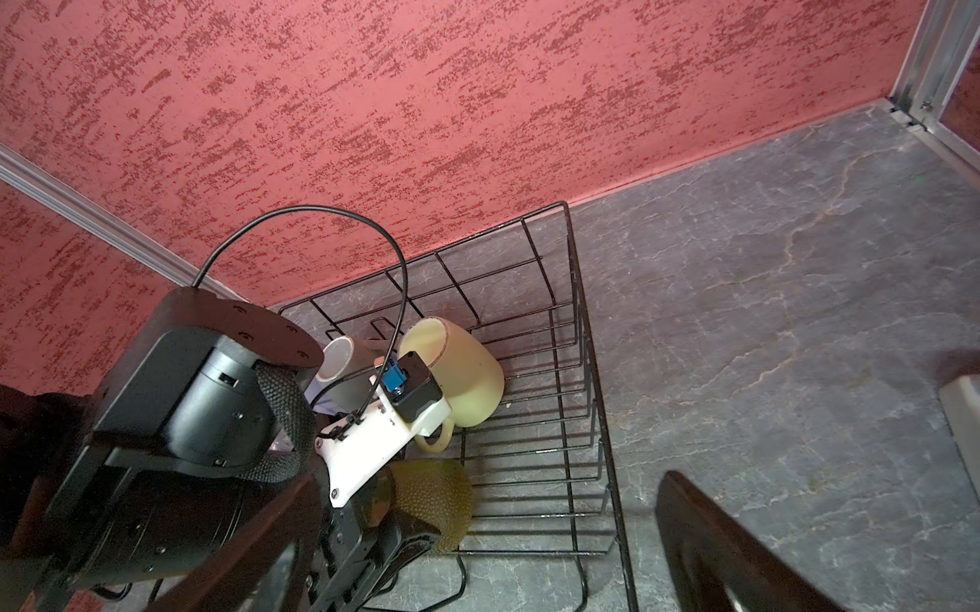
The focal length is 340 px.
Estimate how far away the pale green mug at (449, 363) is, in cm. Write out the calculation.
True size: about 11.3 cm
Opposite edges: (440, 317), (463, 427)
Apparent size = sqrt((463 - 440)^2 + (427 - 317)^2) = 112 px
Depth = focal length * true size / apparent size = 340 * 11.3 / 112 = 34.3 cm
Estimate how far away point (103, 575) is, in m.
0.139
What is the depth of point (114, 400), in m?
0.135
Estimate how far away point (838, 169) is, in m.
0.369
